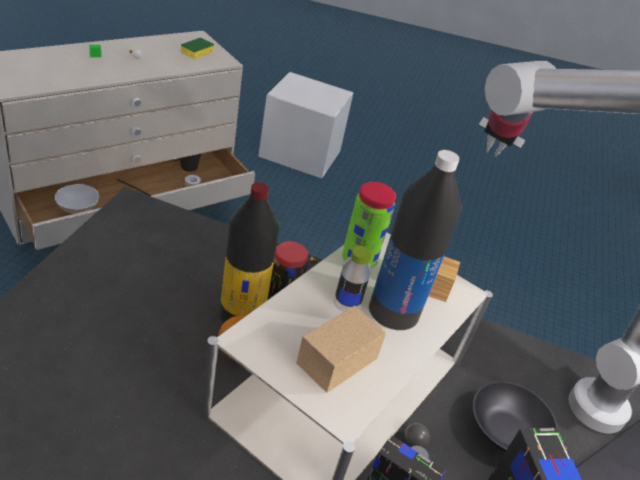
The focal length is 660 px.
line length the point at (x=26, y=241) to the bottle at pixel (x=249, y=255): 4.6 feet
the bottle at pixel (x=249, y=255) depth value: 3.8 feet
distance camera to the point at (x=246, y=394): 3.8 feet
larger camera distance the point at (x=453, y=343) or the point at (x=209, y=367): the point at (x=453, y=343)
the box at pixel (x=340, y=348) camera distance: 3.1 feet
